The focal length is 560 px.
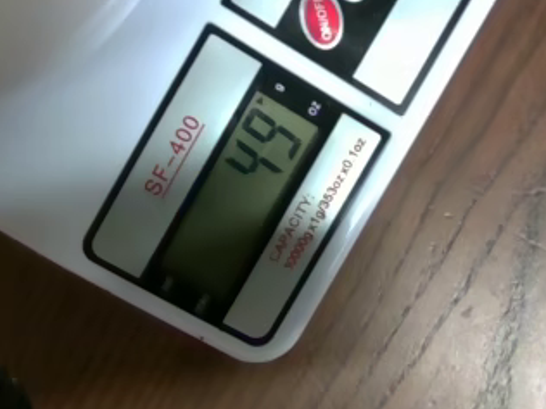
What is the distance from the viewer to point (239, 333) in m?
0.15

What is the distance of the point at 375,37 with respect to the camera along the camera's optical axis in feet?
0.48

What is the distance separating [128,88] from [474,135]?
0.325 feet

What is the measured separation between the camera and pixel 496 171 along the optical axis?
0.540 ft

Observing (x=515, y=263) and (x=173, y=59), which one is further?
(x=515, y=263)

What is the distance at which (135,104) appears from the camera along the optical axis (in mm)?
145

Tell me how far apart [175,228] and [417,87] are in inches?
2.94

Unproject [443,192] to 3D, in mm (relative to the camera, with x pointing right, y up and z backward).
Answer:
(51, 4, -165)

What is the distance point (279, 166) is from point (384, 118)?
1.22 inches

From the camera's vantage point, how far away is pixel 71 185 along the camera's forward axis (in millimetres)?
146

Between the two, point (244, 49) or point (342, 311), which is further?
point (342, 311)

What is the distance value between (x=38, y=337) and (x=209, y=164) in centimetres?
7.8

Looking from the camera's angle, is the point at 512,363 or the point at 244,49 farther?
the point at 512,363

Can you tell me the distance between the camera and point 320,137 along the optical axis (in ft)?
0.49

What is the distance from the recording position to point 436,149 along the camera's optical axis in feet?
0.54

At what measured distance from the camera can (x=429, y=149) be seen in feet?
0.54

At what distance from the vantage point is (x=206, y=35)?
0.14m

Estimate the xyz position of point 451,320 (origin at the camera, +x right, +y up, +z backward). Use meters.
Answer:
(0.054, -0.035, -0.166)

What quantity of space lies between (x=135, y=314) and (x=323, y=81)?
88 millimetres

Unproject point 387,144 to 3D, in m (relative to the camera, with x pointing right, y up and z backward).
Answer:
(0.031, 0.016, -0.150)

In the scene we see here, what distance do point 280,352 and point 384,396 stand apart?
39 mm
